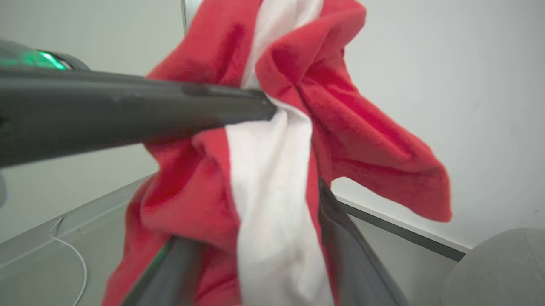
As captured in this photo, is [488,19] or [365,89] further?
[365,89]

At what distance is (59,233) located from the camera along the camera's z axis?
561mm

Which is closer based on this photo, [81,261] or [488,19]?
[488,19]

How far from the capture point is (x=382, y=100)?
1.992 feet

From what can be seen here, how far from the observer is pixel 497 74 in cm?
44.1

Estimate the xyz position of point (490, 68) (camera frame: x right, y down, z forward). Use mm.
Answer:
(499, -229, 446)

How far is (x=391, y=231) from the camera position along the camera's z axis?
2.428ft

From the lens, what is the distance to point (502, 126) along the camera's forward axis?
46.8 cm

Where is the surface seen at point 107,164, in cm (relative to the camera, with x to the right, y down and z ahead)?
(-52.6, -1.5, 65.6)

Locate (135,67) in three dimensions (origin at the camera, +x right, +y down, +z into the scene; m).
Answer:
(-0.414, -0.307, 0.618)

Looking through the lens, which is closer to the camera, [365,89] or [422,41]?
[422,41]

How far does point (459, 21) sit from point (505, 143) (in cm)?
30.9

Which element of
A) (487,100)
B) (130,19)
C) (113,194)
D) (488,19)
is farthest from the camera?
(113,194)

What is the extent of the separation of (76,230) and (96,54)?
502mm

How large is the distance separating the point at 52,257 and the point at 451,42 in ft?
3.705

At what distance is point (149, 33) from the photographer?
61.3cm

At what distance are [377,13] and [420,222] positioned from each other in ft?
2.069

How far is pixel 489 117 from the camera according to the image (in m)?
0.479

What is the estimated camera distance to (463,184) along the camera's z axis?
0.564m

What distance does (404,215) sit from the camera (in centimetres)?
69.6

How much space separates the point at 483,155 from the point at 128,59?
1.009 metres

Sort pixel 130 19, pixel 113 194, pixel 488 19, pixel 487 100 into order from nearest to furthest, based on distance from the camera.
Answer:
pixel 488 19, pixel 487 100, pixel 130 19, pixel 113 194

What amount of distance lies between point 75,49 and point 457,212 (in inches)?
44.54
